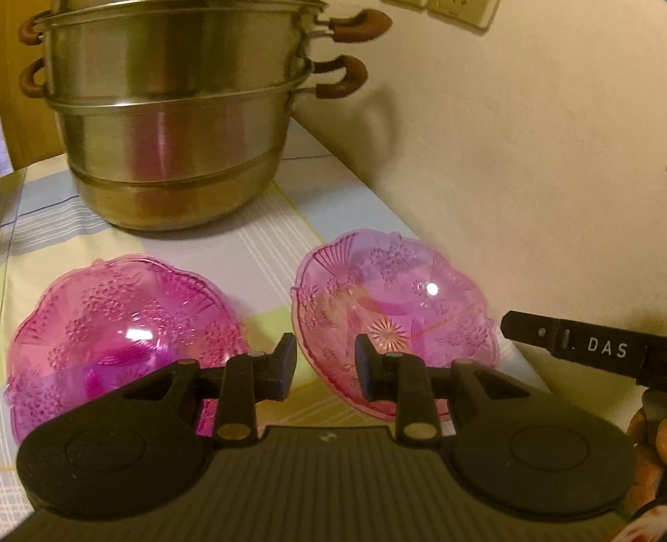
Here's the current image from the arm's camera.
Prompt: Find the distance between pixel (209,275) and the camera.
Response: 0.276 m

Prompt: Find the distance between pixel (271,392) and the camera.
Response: 0.095 m

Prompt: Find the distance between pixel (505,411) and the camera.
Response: 0.063 m

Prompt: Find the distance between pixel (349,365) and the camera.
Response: 0.248 m

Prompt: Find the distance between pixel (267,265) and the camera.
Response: 0.302 m

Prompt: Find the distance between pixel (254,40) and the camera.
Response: 0.186 m

